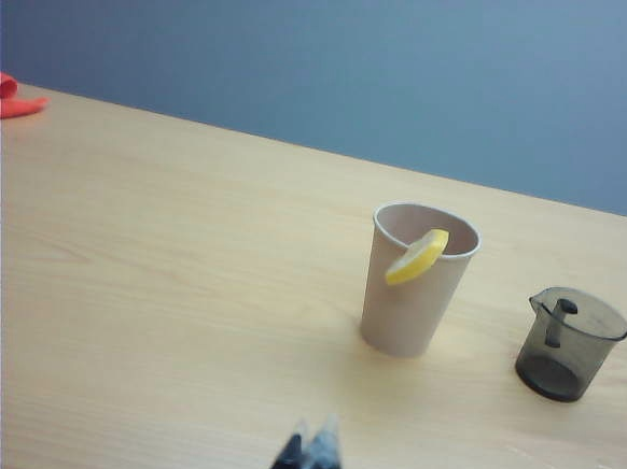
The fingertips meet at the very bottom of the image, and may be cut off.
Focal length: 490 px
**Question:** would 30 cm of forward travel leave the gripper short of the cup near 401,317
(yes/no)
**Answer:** no

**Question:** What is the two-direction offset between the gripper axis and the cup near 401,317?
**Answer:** 3.9 cm right / 11.3 cm down

